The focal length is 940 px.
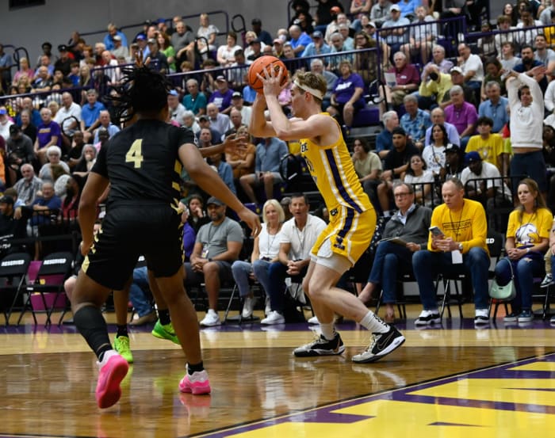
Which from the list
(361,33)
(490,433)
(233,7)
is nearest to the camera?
(490,433)

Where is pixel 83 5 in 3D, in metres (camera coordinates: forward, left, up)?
(25.83, 5.30, 5.83)

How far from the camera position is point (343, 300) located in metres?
6.48

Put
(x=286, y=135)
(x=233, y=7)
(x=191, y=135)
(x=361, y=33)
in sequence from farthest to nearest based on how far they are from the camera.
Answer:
(x=233, y=7)
(x=361, y=33)
(x=286, y=135)
(x=191, y=135)

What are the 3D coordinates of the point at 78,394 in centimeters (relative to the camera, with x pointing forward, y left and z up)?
(545, 115, -102)

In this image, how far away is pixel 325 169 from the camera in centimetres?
647

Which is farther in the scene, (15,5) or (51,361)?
(15,5)

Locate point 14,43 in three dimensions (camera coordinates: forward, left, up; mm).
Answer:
(26766, 7448, 4988)

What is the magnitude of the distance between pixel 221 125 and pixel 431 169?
4.62 meters

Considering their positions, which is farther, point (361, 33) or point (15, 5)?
point (15, 5)

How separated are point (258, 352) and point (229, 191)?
2.65 metres

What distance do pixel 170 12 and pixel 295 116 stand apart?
18023 mm

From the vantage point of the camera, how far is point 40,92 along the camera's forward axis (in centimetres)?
2041

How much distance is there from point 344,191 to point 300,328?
3.56 meters

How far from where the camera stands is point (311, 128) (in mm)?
6277

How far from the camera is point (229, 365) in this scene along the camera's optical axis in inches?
259

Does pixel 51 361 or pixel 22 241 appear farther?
pixel 22 241

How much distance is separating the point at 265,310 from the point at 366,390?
20.5ft

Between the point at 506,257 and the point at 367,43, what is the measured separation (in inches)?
312

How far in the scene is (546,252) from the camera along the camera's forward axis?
962 cm

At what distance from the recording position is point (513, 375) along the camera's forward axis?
5.46 meters

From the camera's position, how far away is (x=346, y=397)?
4895 millimetres

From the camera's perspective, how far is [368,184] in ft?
40.4
